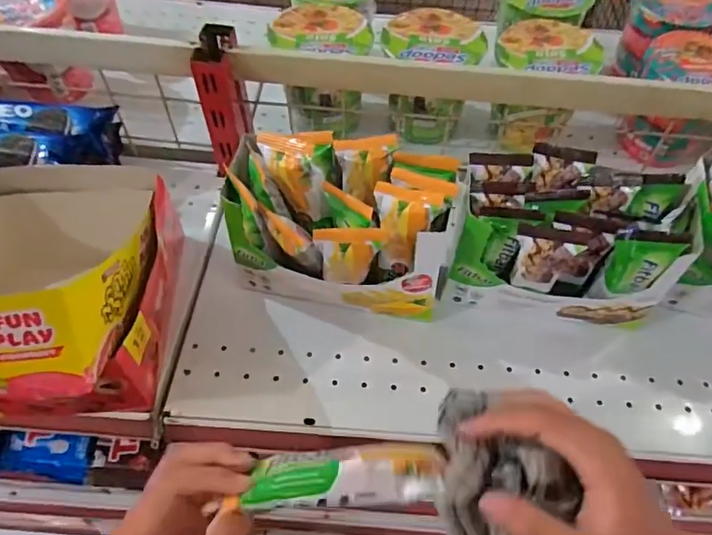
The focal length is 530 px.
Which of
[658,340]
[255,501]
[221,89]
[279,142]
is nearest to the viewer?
[255,501]

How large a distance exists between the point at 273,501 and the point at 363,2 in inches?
21.61

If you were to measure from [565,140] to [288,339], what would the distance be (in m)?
0.428

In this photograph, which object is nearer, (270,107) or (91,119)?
(91,119)

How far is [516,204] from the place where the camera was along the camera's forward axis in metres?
0.399

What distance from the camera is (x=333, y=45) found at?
1.815ft

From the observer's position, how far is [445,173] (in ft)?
1.380

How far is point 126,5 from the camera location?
0.770 meters

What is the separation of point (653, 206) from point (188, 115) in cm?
51.5

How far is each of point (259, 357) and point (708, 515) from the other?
52.9cm

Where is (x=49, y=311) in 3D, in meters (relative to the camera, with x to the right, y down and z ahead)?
(-0.170, 0.026, 0.302)

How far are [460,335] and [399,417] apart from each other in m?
0.094

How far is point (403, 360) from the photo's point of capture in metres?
0.456

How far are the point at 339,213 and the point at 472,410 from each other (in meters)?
0.187

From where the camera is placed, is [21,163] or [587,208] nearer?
[587,208]

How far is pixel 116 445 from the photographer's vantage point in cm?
57.0

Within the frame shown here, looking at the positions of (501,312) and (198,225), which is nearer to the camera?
(501,312)

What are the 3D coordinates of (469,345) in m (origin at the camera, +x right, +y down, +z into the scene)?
(0.102, 0.071, 0.461)

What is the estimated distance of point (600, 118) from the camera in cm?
61.7

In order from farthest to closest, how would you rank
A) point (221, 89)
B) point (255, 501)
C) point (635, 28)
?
point (635, 28) → point (221, 89) → point (255, 501)

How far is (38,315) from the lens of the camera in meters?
0.305

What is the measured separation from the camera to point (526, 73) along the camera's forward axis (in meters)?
0.518

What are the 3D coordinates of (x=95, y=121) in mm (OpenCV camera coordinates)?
(-250, -139, 529)
